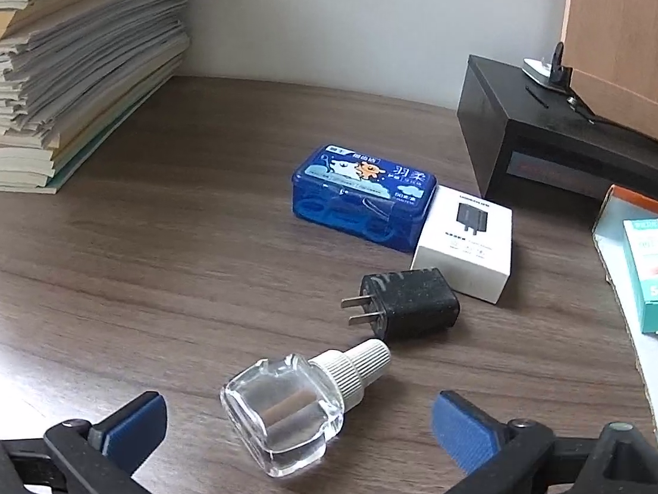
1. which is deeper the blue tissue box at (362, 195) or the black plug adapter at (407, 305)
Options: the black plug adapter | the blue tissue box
the blue tissue box
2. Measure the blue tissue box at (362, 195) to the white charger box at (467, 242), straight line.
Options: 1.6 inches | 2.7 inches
2.7 inches
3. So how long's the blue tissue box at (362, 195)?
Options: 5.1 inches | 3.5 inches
3.5 inches
